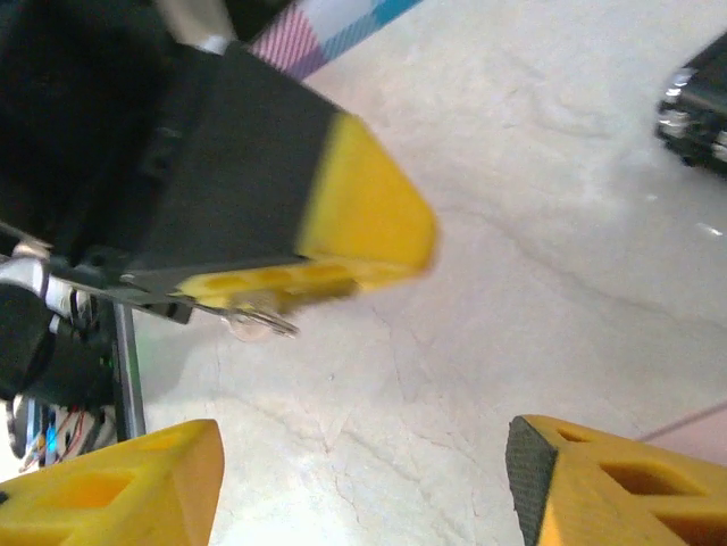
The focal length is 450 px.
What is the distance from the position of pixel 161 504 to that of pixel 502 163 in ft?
1.233

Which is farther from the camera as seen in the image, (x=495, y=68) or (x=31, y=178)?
(x=495, y=68)

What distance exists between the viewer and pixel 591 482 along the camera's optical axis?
0.063 meters

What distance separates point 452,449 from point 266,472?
0.140m

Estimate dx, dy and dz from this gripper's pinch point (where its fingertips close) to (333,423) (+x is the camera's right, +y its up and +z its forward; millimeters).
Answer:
(-20, -75, 236)

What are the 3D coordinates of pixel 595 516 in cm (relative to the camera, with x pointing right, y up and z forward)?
(3.3, -3.4, 6.1)

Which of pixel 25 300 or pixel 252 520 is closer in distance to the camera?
pixel 252 520

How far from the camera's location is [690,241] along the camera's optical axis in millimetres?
295

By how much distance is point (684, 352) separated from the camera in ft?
0.872

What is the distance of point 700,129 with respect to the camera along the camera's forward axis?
0.931ft

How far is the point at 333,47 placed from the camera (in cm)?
62.5

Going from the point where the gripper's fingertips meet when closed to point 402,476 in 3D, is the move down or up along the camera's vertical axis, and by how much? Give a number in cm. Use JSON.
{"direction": "down", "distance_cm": 9.8}

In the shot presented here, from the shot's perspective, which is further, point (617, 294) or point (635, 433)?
point (617, 294)

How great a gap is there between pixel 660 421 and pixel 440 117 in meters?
0.317

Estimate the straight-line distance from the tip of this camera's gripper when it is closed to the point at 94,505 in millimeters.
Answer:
49

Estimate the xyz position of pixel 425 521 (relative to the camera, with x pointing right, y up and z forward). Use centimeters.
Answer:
(4.2, -15.3, 27.5)

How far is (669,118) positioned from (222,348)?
1.284ft

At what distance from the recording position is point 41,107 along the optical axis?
85 millimetres

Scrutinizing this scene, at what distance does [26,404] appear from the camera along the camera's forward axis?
1.453 ft

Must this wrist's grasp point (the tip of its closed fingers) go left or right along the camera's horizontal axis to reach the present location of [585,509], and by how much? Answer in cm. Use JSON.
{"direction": "right", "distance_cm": 3.1}

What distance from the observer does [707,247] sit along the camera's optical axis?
0.289m

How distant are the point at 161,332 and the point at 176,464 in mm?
407

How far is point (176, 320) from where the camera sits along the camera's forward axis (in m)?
0.152

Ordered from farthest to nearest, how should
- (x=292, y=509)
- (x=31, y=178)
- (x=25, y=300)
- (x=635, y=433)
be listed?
(x=25, y=300) → (x=292, y=509) → (x=635, y=433) → (x=31, y=178)

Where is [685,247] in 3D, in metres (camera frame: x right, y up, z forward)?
(0.218, 0.018, 0.294)

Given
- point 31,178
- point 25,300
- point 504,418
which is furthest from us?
point 25,300

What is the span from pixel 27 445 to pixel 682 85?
2.008 feet
